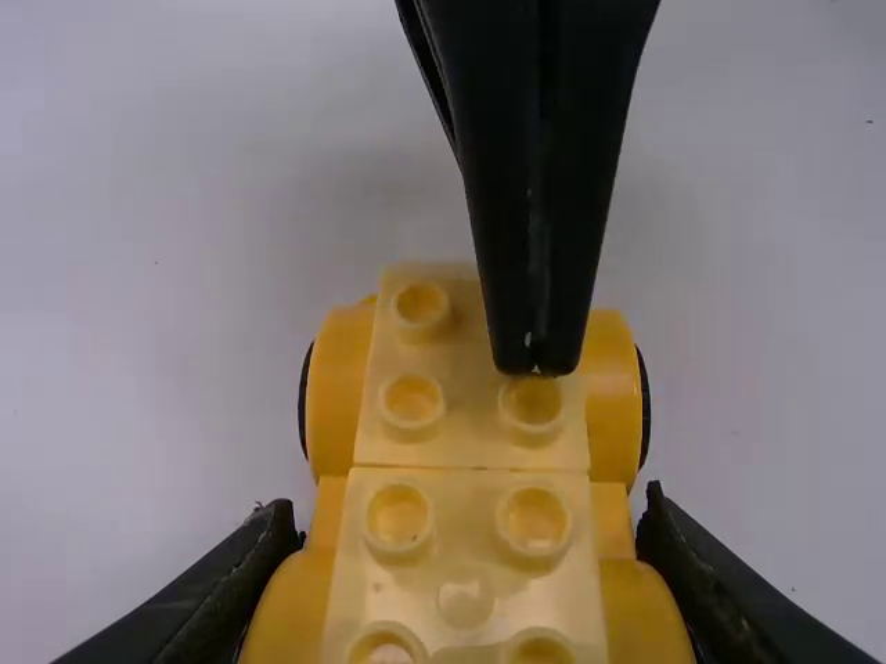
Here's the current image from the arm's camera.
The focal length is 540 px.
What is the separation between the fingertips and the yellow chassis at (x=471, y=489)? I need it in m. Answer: 0.03 m
